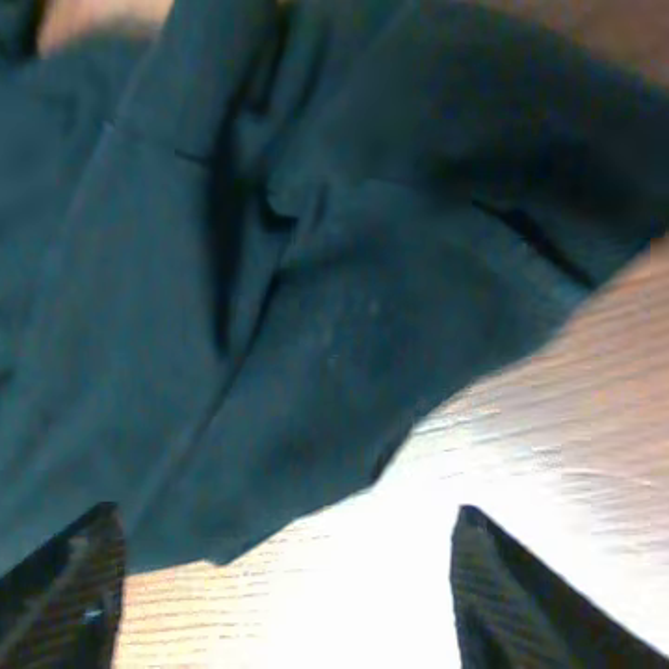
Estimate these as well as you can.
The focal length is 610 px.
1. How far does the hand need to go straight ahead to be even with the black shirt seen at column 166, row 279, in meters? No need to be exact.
0.13 m
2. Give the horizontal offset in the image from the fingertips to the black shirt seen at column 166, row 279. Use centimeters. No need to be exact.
left by 4 cm
